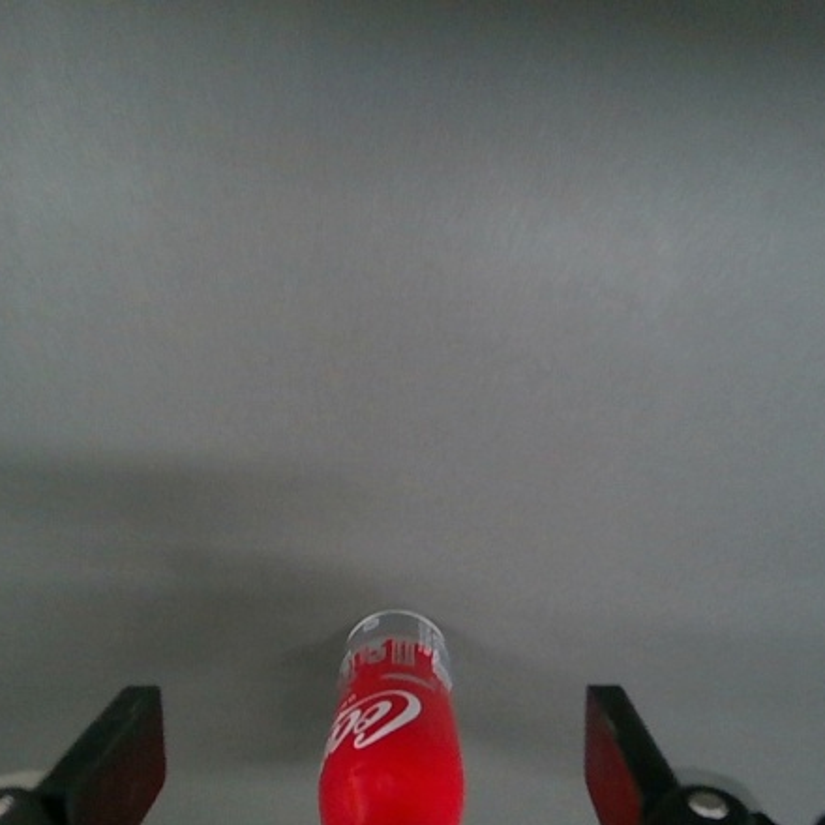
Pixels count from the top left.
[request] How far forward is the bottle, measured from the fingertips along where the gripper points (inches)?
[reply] 2.4
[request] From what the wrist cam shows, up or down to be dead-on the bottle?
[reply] down
